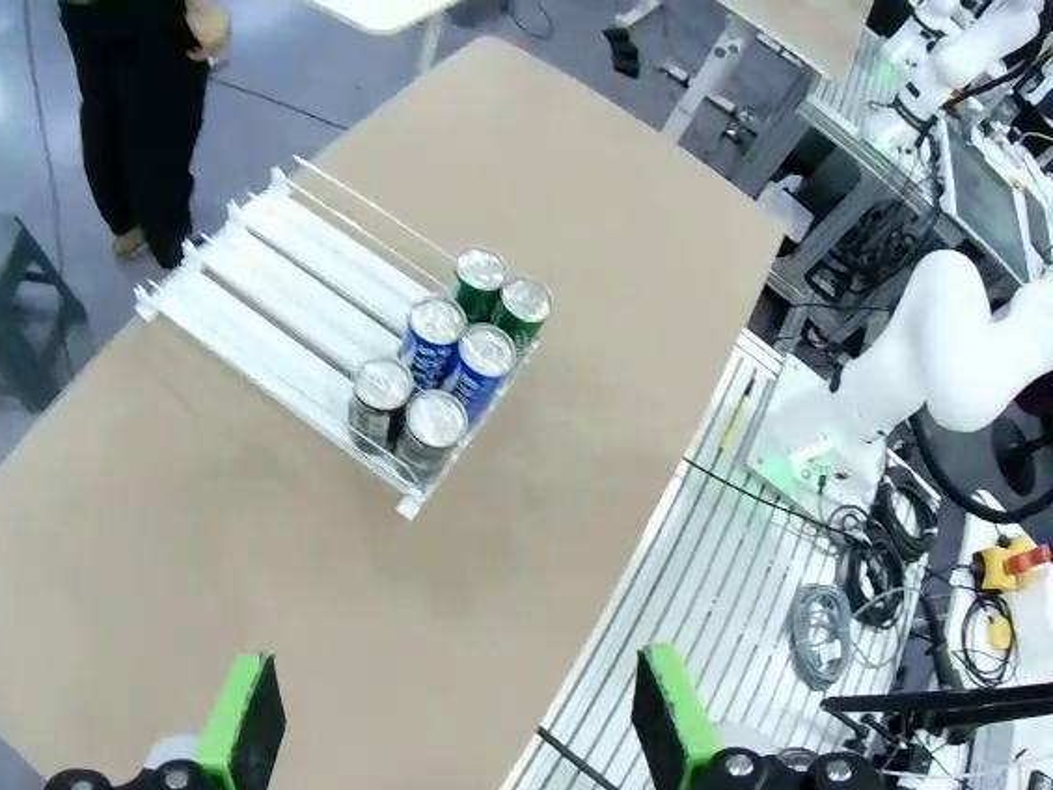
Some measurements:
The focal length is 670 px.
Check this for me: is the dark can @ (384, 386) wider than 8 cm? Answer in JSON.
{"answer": false}
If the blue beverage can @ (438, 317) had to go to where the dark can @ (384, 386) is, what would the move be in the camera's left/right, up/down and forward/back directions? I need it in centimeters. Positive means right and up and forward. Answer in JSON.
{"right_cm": -4.6, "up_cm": -6.3, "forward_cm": -1.6}
